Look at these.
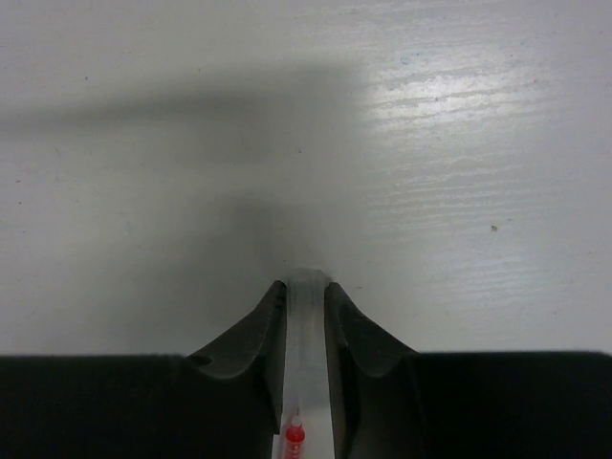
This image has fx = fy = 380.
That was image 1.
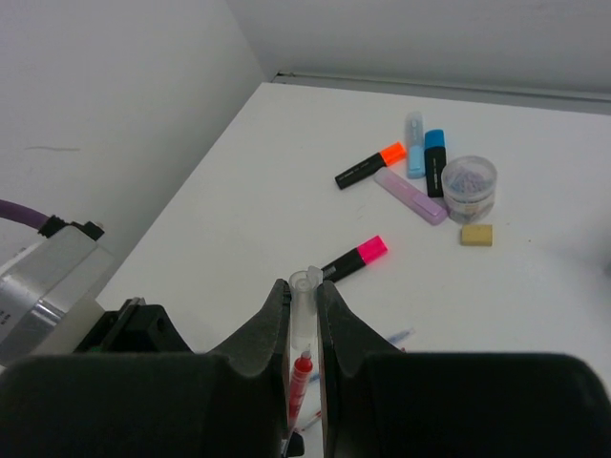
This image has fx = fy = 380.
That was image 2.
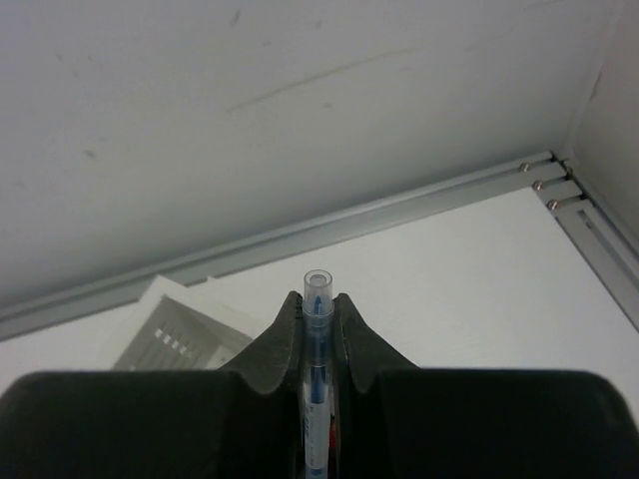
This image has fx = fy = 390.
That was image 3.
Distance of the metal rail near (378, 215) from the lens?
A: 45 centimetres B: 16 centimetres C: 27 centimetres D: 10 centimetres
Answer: A
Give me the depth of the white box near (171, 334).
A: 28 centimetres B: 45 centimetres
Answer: A
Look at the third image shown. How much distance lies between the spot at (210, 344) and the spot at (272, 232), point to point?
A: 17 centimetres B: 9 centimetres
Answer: A
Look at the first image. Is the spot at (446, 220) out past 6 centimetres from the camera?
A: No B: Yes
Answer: B
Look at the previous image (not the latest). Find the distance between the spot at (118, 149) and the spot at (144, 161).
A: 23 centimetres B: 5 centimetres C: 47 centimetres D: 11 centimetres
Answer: B
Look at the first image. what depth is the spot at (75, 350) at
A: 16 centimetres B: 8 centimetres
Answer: A
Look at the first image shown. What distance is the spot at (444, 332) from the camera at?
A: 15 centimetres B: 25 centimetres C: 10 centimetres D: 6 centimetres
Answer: A
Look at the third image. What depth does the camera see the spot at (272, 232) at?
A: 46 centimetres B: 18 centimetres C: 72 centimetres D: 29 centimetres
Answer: A
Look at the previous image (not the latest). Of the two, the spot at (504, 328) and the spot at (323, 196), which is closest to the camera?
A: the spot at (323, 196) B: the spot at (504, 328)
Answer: B
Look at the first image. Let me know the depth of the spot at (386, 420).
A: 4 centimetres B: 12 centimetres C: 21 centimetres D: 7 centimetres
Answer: A
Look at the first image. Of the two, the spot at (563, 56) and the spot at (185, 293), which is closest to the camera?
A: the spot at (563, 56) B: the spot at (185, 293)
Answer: A
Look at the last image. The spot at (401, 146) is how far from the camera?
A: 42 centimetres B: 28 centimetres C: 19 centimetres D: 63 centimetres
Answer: A
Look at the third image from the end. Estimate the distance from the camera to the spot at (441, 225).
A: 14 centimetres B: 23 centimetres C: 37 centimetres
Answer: A
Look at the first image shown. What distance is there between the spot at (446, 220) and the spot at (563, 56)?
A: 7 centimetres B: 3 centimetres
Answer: A
